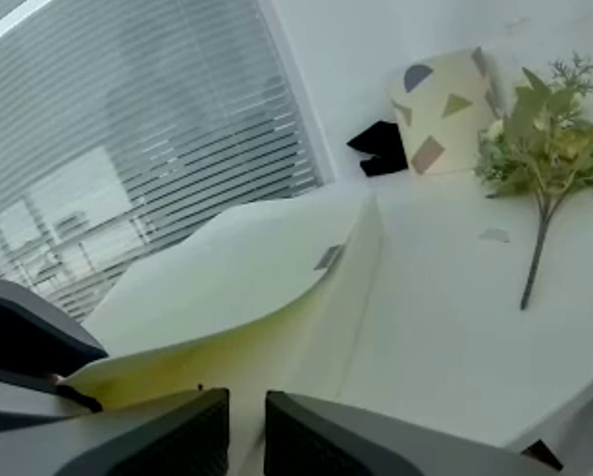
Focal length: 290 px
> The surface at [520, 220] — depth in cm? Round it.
27 centimetres
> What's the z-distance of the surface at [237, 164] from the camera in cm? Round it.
66 centimetres
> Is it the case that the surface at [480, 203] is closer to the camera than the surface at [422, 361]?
No
